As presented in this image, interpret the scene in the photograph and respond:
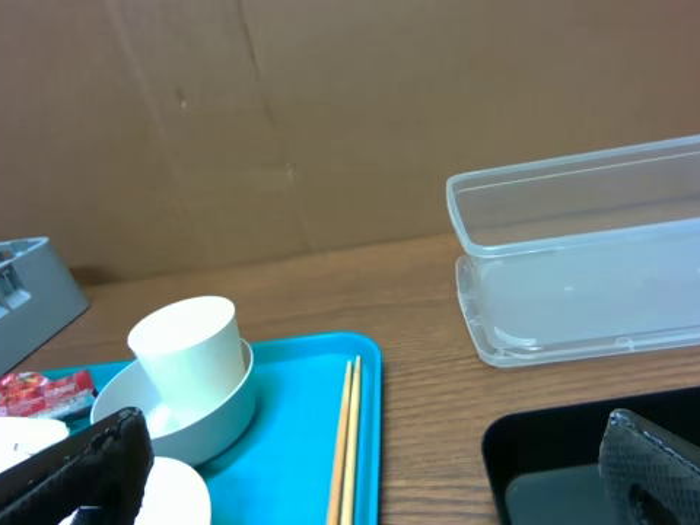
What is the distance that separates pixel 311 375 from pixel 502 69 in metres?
0.395

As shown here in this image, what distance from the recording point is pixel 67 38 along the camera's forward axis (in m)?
0.559

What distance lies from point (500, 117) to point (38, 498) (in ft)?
1.870

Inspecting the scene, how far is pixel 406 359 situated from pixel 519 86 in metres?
0.345

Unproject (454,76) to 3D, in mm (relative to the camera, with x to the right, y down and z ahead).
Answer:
(120, -213, 535)

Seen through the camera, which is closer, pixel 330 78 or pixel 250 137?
pixel 330 78

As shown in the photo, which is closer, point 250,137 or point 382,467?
point 382,467

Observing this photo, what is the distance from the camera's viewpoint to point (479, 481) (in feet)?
0.935

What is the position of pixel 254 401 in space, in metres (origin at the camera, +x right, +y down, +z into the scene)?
(-0.074, 0.109, 0.376)

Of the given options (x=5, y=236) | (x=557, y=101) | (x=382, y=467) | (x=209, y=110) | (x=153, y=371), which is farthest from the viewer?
(x=5, y=236)

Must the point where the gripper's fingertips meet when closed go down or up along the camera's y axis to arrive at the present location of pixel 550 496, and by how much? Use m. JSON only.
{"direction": "down", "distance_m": 0.099}

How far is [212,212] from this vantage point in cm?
64.5

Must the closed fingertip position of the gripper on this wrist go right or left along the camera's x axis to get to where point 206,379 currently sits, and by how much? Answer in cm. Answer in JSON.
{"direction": "left", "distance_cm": 10.5}

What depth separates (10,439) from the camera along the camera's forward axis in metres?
0.379

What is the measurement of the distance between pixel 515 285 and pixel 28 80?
615 millimetres

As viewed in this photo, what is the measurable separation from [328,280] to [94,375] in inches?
10.29

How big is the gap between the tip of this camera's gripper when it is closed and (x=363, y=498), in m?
0.219

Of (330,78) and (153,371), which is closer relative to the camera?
(153,371)

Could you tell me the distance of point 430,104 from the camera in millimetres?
552

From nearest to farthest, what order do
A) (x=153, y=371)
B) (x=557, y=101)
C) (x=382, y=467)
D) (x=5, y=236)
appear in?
1. (x=382, y=467)
2. (x=153, y=371)
3. (x=557, y=101)
4. (x=5, y=236)

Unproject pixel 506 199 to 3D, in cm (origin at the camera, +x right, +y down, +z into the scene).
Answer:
(16.0, -6.5, 47.3)

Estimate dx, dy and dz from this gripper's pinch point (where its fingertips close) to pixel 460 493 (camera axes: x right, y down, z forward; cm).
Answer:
(6.2, 10.5, 18.6)

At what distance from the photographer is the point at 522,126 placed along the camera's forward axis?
55.2 centimetres

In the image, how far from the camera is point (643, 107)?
52.8 centimetres

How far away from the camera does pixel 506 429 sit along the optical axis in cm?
26.8

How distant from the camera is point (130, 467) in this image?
0.091m

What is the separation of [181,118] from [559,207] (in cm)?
45.3
